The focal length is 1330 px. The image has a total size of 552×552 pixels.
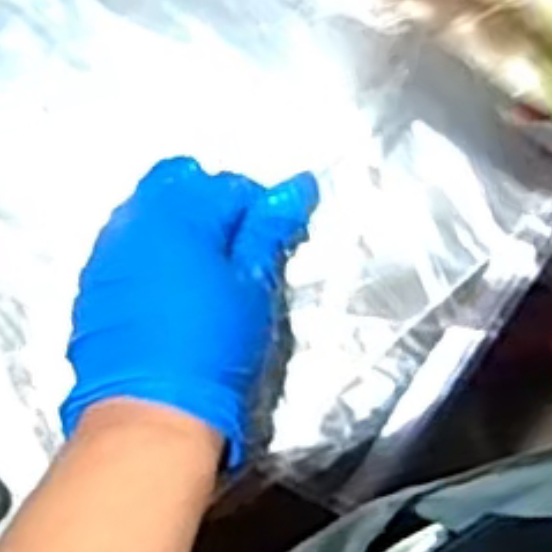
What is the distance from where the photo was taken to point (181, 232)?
0.47 metres

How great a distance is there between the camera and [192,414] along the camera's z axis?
0.44 m

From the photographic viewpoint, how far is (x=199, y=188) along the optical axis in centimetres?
48.4

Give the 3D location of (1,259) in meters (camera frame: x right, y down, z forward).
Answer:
(-0.110, -0.007, 0.533)

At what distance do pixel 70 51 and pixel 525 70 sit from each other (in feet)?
0.70

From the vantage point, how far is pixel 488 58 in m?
0.41

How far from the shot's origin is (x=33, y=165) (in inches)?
21.13

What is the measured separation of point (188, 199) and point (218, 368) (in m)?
0.07

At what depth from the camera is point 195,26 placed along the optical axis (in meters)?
0.54

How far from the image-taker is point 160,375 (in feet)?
1.45

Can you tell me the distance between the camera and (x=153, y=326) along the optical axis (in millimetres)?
452

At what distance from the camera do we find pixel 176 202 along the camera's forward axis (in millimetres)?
480

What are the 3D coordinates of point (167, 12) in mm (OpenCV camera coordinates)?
(-45, -109, 542)

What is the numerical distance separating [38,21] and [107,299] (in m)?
0.14

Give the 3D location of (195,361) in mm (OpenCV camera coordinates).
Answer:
(-27, 28, 443)
